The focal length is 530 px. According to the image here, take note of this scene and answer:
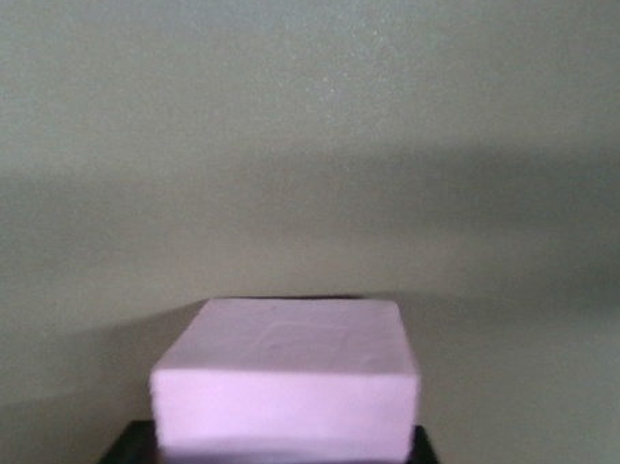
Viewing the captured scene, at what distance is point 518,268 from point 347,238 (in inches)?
2.75

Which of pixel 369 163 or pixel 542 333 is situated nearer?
pixel 369 163

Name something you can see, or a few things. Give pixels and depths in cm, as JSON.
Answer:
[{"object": "pink block", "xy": [283, 371], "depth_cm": 12.9}]

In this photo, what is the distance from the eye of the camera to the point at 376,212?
0.184 m

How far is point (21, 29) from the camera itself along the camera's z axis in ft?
0.496

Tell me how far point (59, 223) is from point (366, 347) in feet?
0.329

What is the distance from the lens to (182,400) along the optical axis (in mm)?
127

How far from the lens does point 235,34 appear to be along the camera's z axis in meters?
0.164

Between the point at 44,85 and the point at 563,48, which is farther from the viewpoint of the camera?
the point at 563,48

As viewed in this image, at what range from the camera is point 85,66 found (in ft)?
0.513

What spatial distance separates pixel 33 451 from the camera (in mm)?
172

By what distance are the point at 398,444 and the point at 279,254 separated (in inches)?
2.89

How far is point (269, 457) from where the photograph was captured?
134 mm

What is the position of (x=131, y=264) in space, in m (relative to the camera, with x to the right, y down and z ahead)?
(-0.057, 0.010, 0.169)

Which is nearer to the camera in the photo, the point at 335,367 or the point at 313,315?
the point at 335,367

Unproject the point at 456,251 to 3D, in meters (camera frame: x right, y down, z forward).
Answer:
(0.054, 0.007, 0.194)

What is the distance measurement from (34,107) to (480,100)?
0.143 meters

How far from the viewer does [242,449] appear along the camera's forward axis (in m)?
0.132
